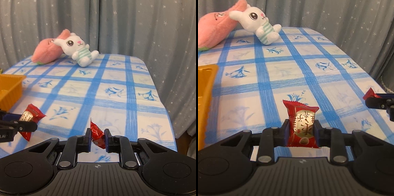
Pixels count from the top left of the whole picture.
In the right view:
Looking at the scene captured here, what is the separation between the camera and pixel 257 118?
0.752ft

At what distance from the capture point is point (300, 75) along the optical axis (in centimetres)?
33.0

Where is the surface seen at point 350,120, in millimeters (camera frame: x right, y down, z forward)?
(114, 48, 251)

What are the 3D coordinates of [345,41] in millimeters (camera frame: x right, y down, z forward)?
(408, -464, 927)

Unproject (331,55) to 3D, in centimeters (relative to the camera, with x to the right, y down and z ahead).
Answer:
(12.8, -15.1, 43.4)

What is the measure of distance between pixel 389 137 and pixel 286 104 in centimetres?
24.6

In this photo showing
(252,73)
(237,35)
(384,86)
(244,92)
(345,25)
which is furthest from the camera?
(384,86)

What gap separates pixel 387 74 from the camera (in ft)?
3.39

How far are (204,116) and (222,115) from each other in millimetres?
73

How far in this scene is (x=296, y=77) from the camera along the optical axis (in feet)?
1.06

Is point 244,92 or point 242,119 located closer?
point 242,119

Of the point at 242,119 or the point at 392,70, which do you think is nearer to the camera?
the point at 242,119

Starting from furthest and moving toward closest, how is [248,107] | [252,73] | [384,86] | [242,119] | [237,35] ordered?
[384,86], [237,35], [252,73], [248,107], [242,119]

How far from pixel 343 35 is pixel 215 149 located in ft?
3.38

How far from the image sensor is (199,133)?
0.410 feet

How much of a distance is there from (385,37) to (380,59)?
306 mm

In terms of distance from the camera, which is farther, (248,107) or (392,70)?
(392,70)

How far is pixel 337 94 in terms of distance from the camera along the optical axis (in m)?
0.30

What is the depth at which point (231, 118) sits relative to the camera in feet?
0.72

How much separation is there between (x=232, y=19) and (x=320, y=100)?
368 mm

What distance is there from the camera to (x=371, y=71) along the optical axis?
1.19 meters

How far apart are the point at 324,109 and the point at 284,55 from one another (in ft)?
0.75

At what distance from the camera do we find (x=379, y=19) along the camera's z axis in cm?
72.4
